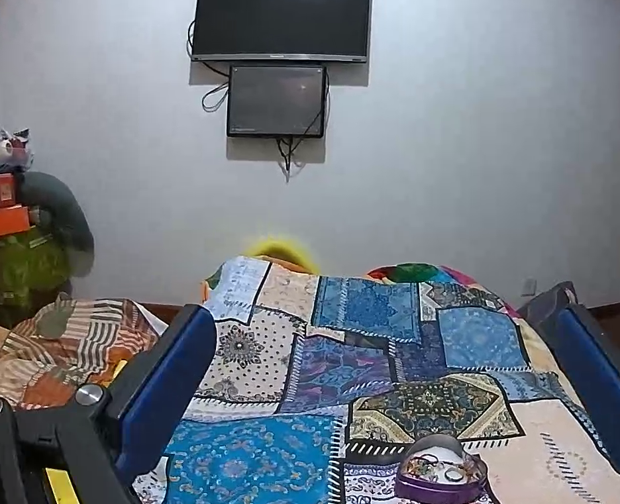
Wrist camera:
| distant one of the spot at (211, 74), the spot at (236, 361) | The spot at (211, 74). |
| line length the spot at (126, 113) to the spot at (218, 147) | 1.5 feet. |
| real distance the spot at (489, 483) to the spot at (407, 40) | 5.4 feet. |
| depth reading for the spot at (511, 299) | 6.1 feet. |
| depth at the spot at (218, 147) | 5.4 feet. |
| the spot at (489, 483) camera depth | 1.3 feet. |
